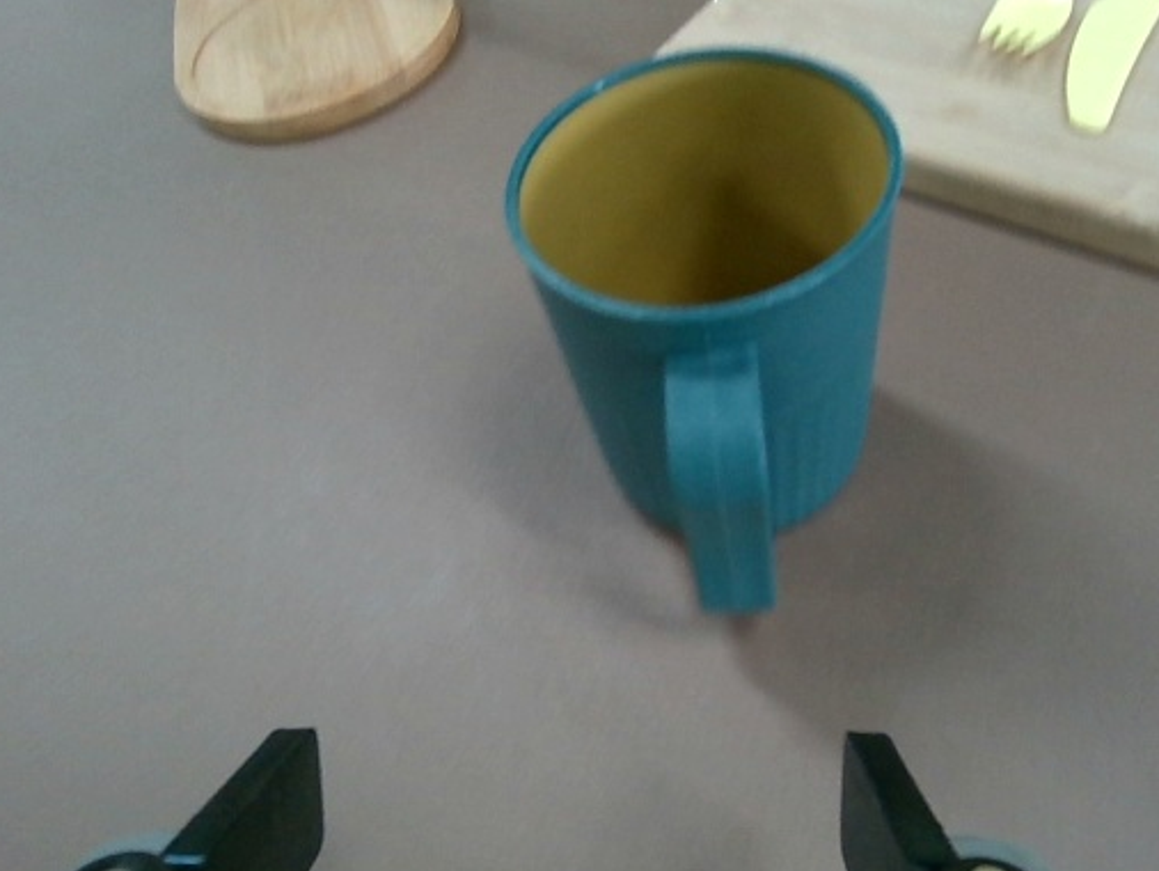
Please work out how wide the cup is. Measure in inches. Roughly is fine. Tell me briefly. I'd say 3 inches.
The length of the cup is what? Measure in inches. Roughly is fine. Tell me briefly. That's around 5 inches.
